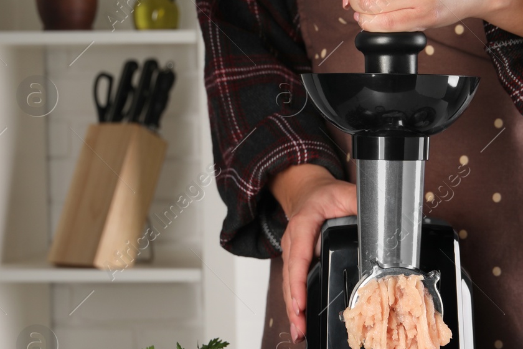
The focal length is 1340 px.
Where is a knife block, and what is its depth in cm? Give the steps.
Pixel: (109, 197)
Endpoints: (83, 267), (136, 124)
Apparent size = sqrt((136 - 83)^2 + (267 - 124)^2) = 153 px
Real size: about 24.8 cm
Depth = focal length * real size / apparent size = 1340 * 24.8 / 153 = 217.2 cm
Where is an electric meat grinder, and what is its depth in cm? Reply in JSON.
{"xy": [388, 199], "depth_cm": 105.6}
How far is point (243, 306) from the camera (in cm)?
217.7
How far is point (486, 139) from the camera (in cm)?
139.8
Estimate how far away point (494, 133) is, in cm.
139.6
